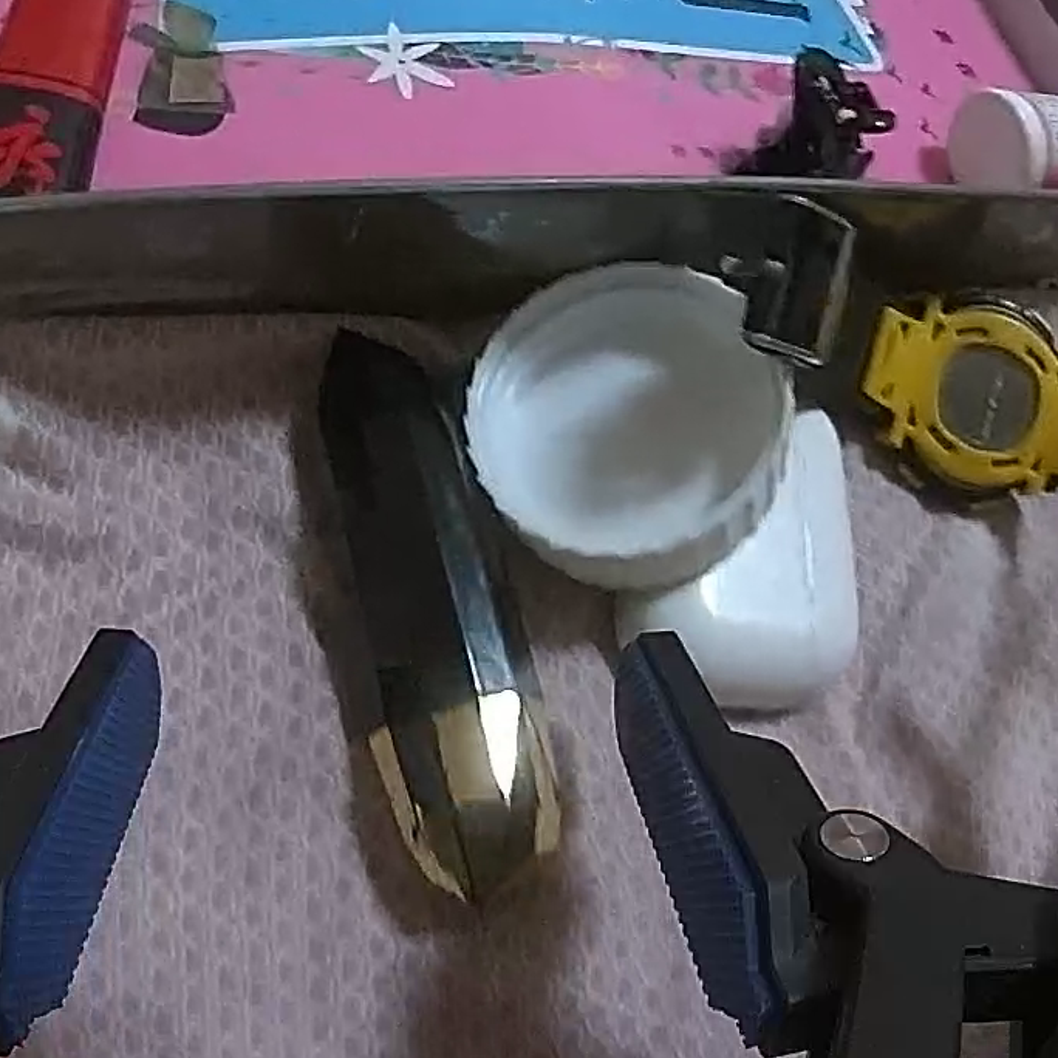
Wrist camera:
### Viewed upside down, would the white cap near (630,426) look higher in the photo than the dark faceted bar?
no

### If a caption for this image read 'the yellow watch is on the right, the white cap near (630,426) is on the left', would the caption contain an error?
no

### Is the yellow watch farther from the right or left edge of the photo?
left

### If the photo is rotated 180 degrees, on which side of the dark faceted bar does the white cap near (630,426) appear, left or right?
left

